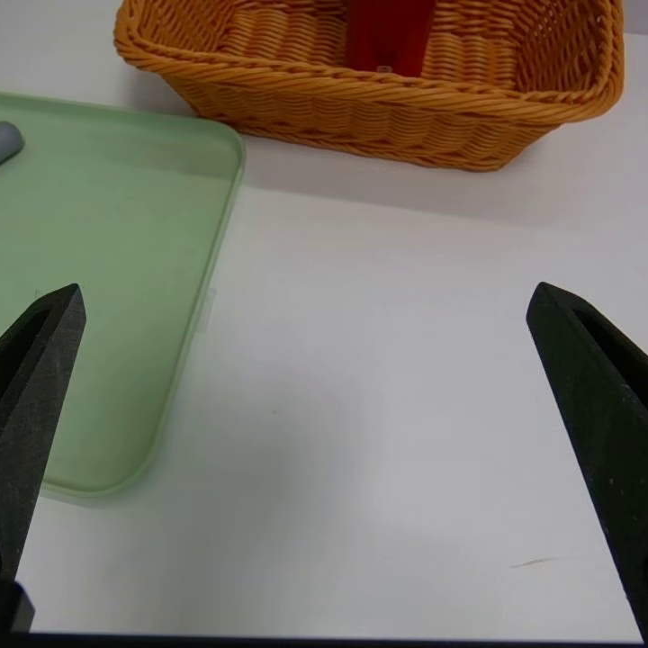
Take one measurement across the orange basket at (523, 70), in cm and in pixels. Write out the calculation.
Actual size ≈ 26.0 cm
Edge pixels: (170, 85), (622, 85)
Apparent size = 622 - 170 = 452 px
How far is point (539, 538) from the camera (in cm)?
29.0
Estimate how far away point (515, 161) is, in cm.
40.5
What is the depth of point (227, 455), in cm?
31.7
